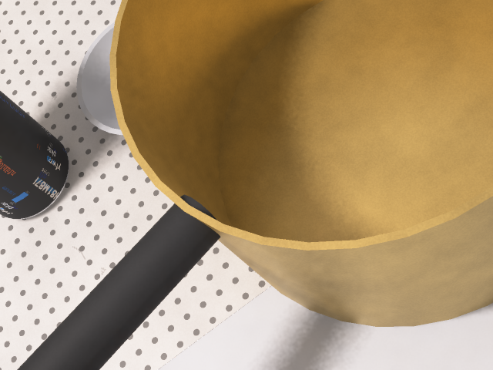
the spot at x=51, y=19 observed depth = 562 millimeters
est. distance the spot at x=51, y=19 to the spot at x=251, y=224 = 205 millimeters
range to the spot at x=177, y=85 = 436 millimeters
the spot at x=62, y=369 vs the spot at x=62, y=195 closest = The spot at x=62, y=369
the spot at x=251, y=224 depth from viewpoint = 454 millimeters
